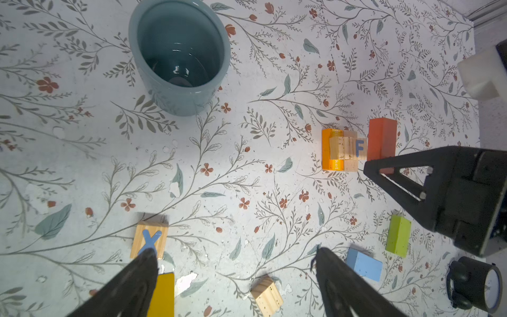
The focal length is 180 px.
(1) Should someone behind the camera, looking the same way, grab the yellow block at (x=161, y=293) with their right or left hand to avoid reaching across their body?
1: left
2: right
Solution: 1: left
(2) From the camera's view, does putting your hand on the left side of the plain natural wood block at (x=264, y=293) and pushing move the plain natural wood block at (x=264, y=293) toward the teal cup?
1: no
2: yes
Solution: 1: no
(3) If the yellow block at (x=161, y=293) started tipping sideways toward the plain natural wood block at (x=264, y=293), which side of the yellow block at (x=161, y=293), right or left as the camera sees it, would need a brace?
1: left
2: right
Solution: 2: right
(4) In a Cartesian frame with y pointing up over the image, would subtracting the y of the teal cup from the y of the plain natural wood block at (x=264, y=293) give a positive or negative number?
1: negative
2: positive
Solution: 1: negative
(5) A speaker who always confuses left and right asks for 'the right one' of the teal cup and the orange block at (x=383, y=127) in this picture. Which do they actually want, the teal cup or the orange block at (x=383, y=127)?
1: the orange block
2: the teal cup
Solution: 2: the teal cup
